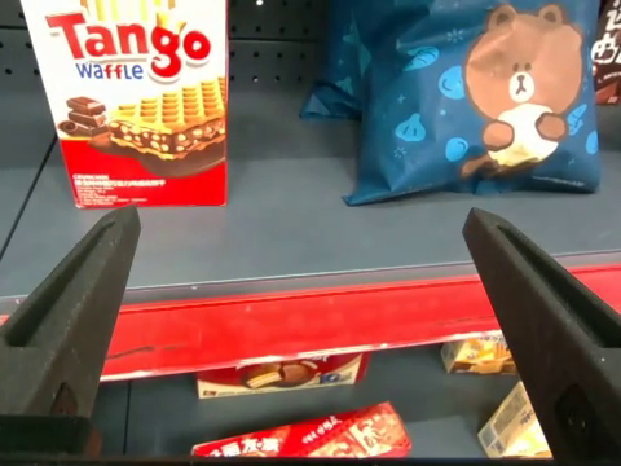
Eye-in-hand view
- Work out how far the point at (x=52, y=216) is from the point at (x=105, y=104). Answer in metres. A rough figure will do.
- 0.08 m
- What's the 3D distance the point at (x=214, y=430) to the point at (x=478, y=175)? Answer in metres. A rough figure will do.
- 0.47 m
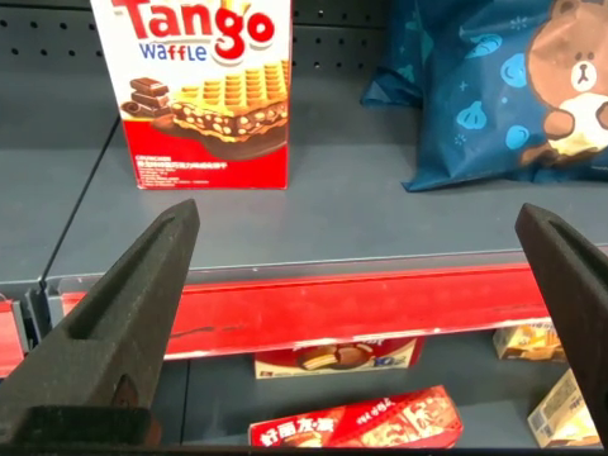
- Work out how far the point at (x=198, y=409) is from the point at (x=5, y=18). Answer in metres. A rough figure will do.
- 0.50 m
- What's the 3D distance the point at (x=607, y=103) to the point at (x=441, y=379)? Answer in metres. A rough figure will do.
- 0.49 m
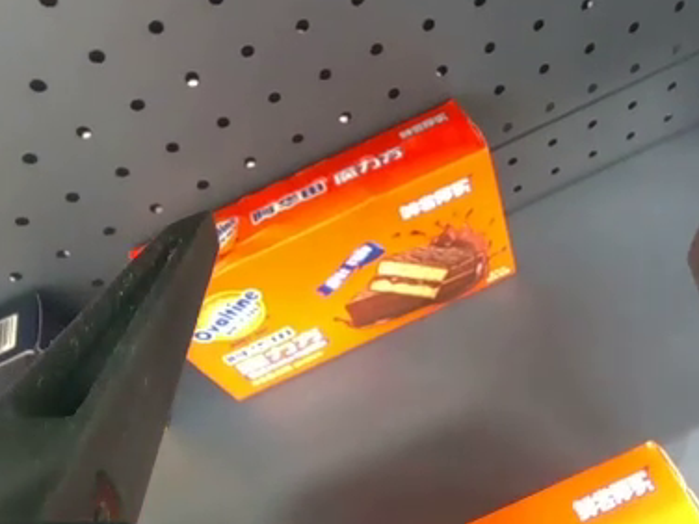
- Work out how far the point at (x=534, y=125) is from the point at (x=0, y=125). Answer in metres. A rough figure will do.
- 0.24 m
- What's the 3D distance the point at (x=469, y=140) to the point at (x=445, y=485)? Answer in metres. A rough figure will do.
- 0.16 m
